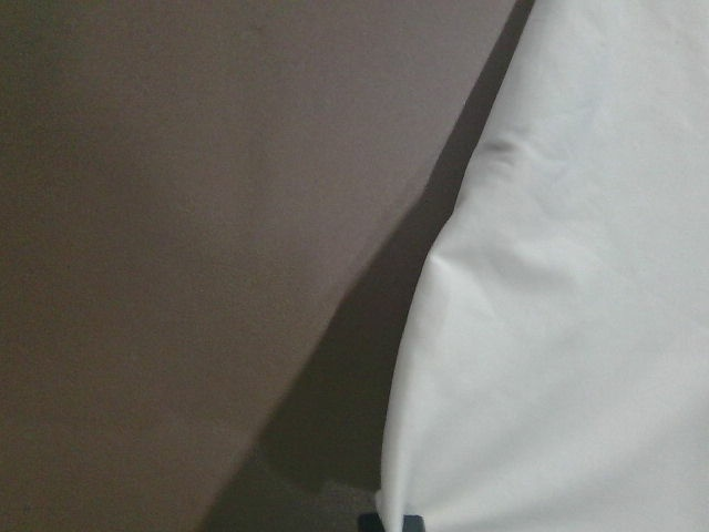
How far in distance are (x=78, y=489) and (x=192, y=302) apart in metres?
0.074

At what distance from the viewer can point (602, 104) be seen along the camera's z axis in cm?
24.2

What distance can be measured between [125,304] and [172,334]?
0.063 feet

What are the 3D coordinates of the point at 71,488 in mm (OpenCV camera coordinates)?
(-97, 75, 176)

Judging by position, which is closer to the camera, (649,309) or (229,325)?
(229,325)

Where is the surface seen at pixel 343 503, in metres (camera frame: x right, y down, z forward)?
(-0.004, 0.092, 0.202)

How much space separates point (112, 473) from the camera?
17.9cm

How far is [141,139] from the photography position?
0.184m

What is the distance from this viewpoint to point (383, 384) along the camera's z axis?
20.7 cm

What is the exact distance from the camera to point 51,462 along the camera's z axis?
0.574ft

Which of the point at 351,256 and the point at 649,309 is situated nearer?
the point at 351,256

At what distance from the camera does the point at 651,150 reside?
25.0cm

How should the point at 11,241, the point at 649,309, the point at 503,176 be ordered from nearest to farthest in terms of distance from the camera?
the point at 11,241 < the point at 503,176 < the point at 649,309

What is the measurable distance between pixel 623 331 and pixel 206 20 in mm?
222

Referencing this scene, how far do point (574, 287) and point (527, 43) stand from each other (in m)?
0.111

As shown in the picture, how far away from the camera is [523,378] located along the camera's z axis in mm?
212

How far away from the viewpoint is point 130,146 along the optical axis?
0.602ft

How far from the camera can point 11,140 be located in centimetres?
17.4

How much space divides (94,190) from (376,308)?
0.112 meters

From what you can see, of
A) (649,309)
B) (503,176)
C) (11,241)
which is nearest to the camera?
(11,241)

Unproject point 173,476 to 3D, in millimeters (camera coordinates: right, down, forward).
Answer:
(-65, 74, 184)

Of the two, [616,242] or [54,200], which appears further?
[616,242]

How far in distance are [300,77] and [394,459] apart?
0.144 meters
